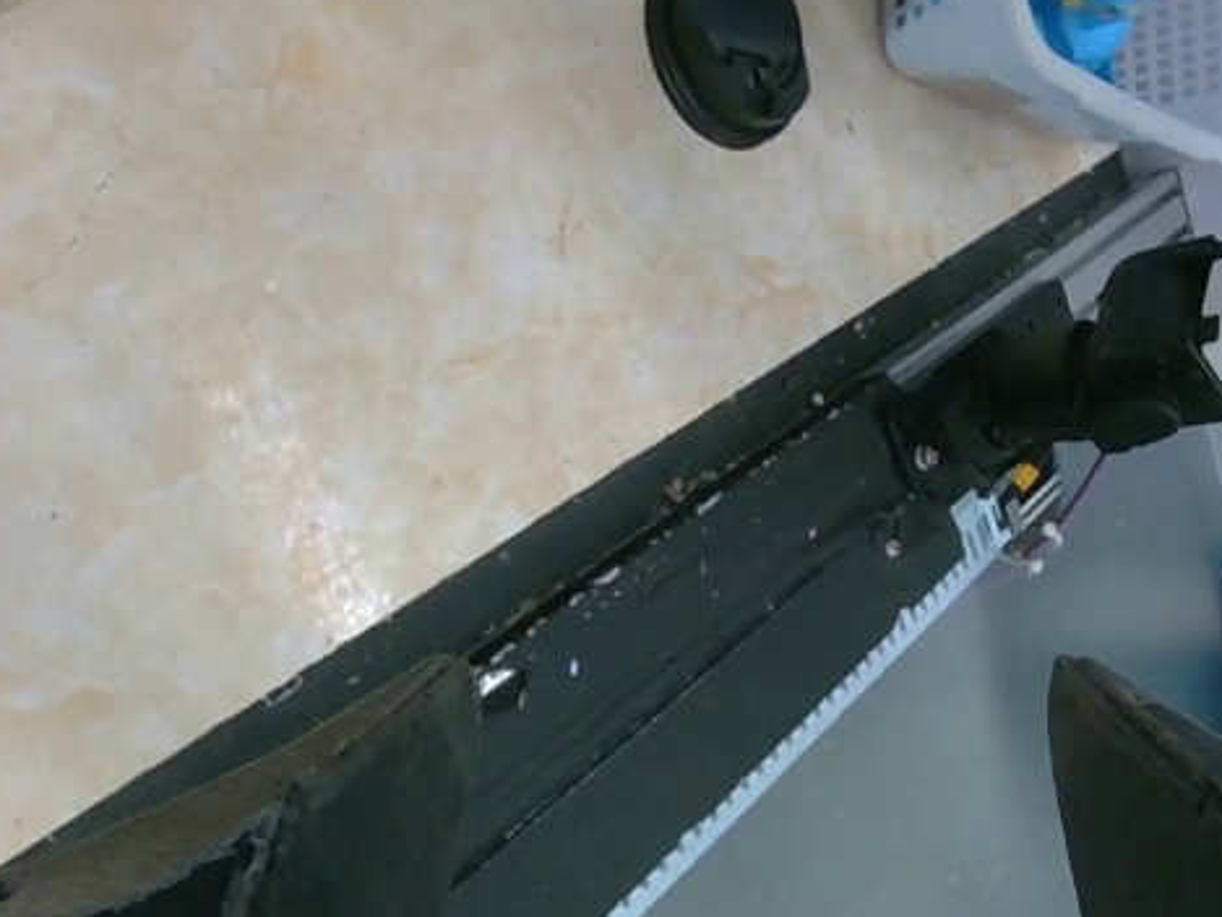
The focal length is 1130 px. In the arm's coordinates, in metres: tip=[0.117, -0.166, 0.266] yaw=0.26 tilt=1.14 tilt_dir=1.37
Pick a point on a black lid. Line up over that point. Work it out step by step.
Black lid: pixel (720, 3)
Where the gripper would land: (154, 639)
Offset right in the picture: about 0.209 m
Offset up in the picture: about 0.271 m
Picture right, in the arm's axes = (cos(yaw), sin(yaw)) = (cos(0.26), sin(0.26)) = (0.966, 0.257)
Picture up, in the arm's axes = (-sin(yaw), cos(yaw)) = (-0.257, 0.966)
Move = offset right * picture right + offset up * picture up = 0.209 * (0.966, 0.257) + 0.271 * (-0.257, 0.966) = (0.132, 0.315) m
Target = tip + move = (0.117, -0.166) + (0.132, 0.315) = (0.249, 0.149) m
Length of the move = sqrt(0.132^2 + 0.315^2) = 0.342 m
Lined up before moving (within 0.02 m)? 0.342 >= 0.02, so no
